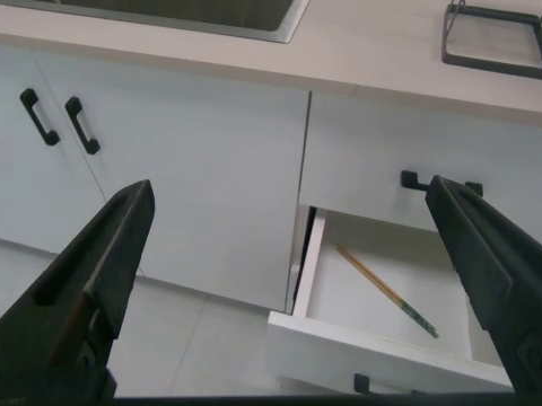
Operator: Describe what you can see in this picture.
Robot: Between two dark gripper fingers, there is a kitchen counter with white cabinets below it, a sink at the top left, and an open drawer holding thin wooden sticks with green ends that look like chopsticks.
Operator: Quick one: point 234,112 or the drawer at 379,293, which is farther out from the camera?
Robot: the drawer at 379,293
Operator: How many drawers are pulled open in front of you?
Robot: Just one.
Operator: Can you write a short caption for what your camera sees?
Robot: A robot gripper faces white kitchen cabinets with a lower drawer left open.
